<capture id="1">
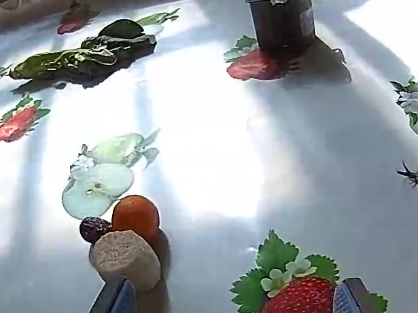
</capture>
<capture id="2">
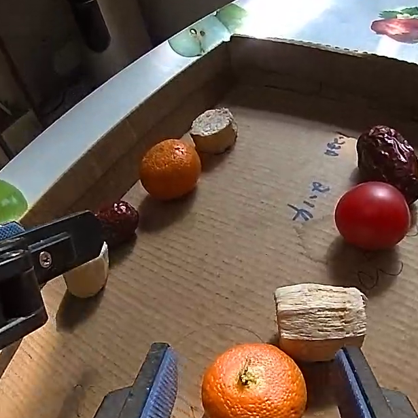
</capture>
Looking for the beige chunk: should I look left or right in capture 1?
left
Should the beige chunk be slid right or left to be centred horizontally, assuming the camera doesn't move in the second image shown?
left
